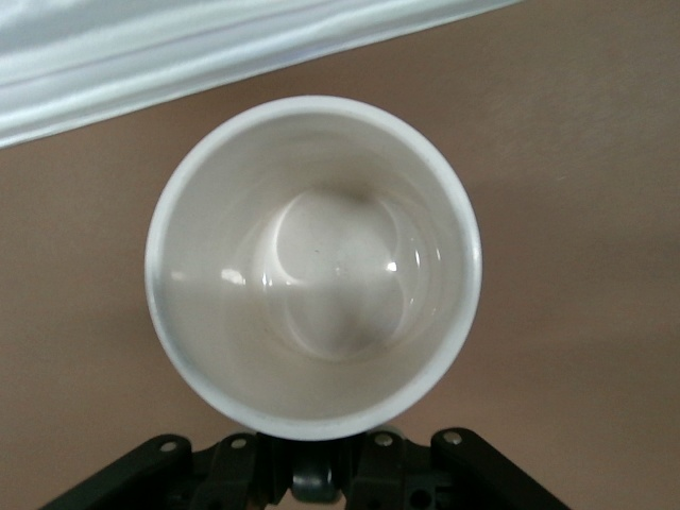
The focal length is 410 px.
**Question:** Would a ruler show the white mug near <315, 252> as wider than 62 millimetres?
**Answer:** yes

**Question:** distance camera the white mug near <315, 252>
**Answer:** Roughly 202 millimetres.

